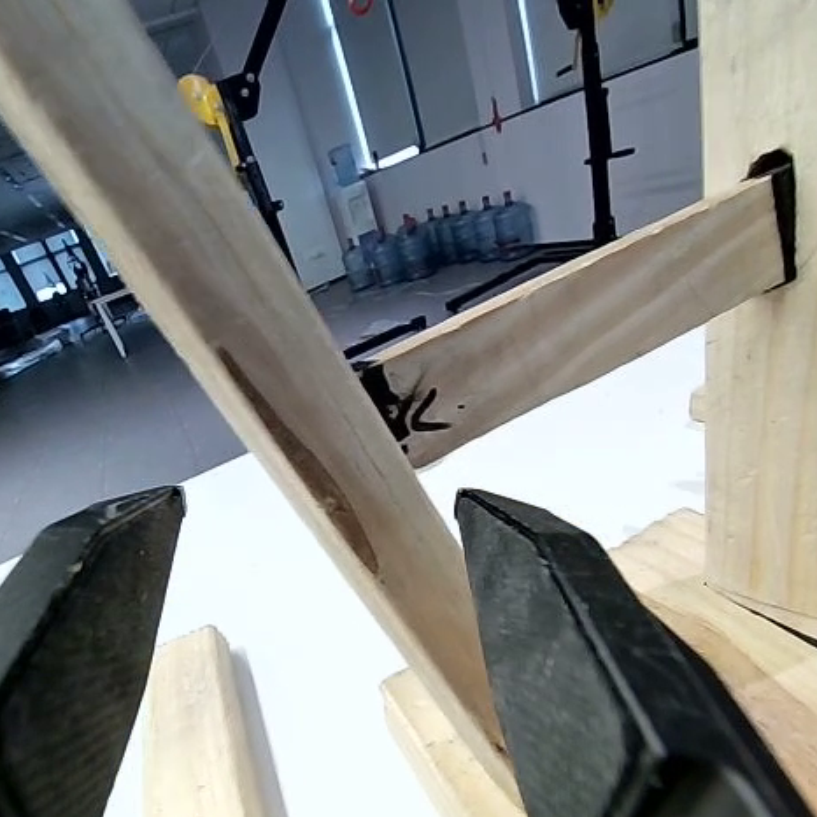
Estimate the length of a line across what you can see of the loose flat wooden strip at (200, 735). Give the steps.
Physical size ≈ 4.1 cm
Edge pixels: (144, 737), (248, 734)
Size in pixels = √((248 - 144)² + (737 - 734)²) = 104 px
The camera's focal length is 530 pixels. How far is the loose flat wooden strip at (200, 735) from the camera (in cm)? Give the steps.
Distance from the camera = focal length × physical size / size in pixels = 530 × 4.1 / 104 = 20.9 cm
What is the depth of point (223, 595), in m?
0.314
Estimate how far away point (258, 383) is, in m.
0.089
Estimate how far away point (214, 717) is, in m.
0.205
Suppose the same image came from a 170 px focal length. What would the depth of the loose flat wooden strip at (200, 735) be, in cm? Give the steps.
Distance from the camera = focal length × physical size / size in pixels = 170 × 4.1 / 104 = 6.7 cm
